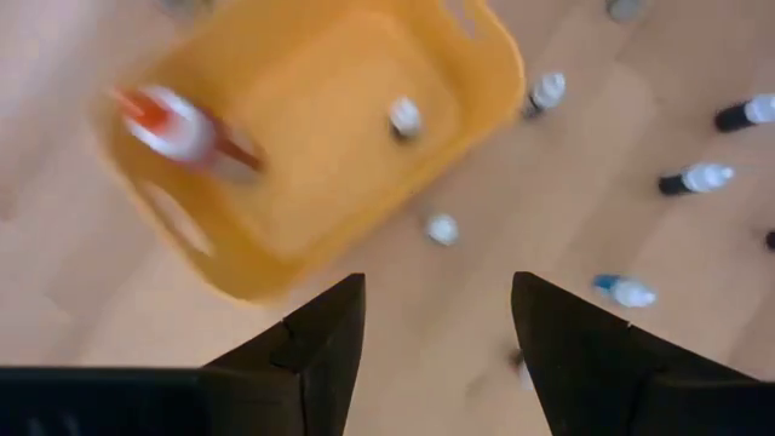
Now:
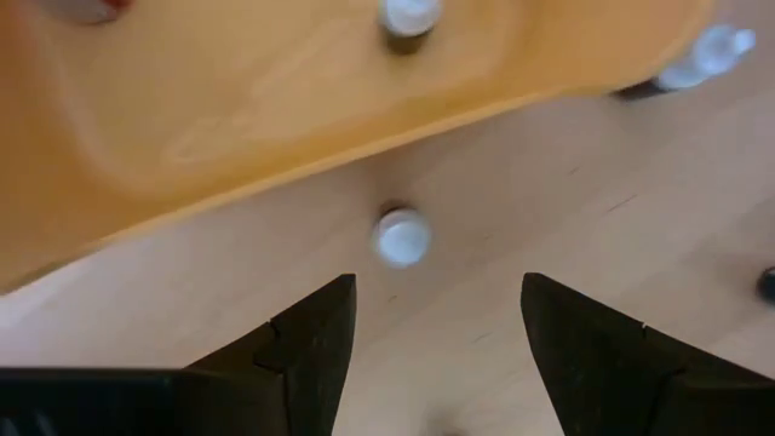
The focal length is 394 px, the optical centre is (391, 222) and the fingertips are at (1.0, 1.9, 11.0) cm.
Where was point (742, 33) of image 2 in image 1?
[557, 74]
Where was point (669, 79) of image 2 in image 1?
[540, 105]
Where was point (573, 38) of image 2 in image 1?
[484, 107]
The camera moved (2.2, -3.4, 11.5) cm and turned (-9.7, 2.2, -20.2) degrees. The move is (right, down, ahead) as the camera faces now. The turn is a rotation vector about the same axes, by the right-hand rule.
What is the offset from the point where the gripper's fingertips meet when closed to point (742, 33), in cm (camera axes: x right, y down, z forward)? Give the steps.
Match in image 1: (557, 74)
Lens distortion: small
Without the rotation = (557, 74) rotated by (9.7, -2.2, 20.2) degrees = (605, 67)
Shift in x = 605 − 742 = -137 px
Pixels from centre = 605 − 391 = 214 px
Depth = (focal length × move right − pixels from centre × move ahead) / shift = (394 × 2.2 − 214 × 11.5) / (-137) = (866.8 − 2461) / (-137) = -1594.2 / (-137) = 11.6 cm
Right of the camera ≈ 10.5 cm
Down from the camera ≈ -5.6 cm
Offset = (right, down, depth) − fingertips = (10.5, -5.6, 11.6) − (1.0, 1.9, 11.0) = (9.5, -7.5, 0.6) cm
Is that point where the fingertips would close? no
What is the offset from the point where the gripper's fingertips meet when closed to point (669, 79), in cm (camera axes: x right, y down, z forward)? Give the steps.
Match in image 1: (540, 105)
Lens distortion: small
Without the rotation = (540, 105) rotated by (9.7, -2.2, 20.2) degrees = (575, 92)
Shift in x = 575 − 669 = -94 px
Pixels from centre = 575 − 391 = 184 px
Depth = (focal length × move right − pixels from centre × move ahead) / shift = (394 × 2.2 − 184 × 11.5) / (-94) = (866.8 − 2116) / (-94) = -1249.2 / (-94) = 13.3 cm
Right of the camera = (x − centre x) × depth / focal length = (669 − 391) × 13.3 / 394 = 9.4 cm
Down from the camera = (y − centre y) × depth / focal length = (79 − 222) × 13.3 / 394 = -4.8 cm
Offset = (right, down, depth) − fingertips = (9.4, -4.8, 13.3) − (1.0, 1.9, 11.0) = (8.4, -6.7, 2.3) cm
Is that point where the fingertips would close? no
